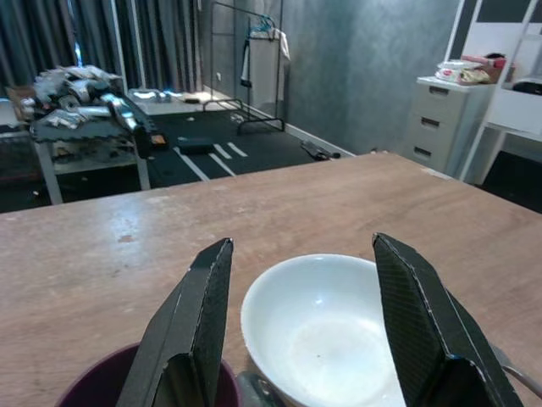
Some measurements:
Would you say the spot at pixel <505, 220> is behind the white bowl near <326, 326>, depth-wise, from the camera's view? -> Yes
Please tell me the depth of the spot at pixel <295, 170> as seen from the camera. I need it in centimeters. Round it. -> About 65 cm
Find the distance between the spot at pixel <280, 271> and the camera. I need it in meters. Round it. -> About 0.30 m
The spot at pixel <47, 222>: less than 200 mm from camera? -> No
